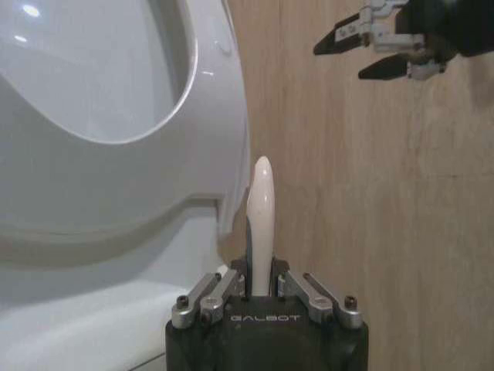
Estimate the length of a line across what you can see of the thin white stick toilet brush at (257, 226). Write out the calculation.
Real size ~ 1.9 cm
Endpoints: (248, 226), (274, 226)
Size in the image = 274 - 248 = 26 px
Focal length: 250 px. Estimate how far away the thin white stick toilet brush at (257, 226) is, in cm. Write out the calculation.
Depth = focal length * real size / size in the image = 250 * 1.9 / 26 = 18.3 cm
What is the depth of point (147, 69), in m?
0.33
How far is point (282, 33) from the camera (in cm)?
68.1
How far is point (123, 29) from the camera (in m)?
0.32
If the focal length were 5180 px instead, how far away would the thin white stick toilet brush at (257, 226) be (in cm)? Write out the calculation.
Depth = focal length * real size / size in the image = 5180 * 1.9 / 26 = 378.5 cm
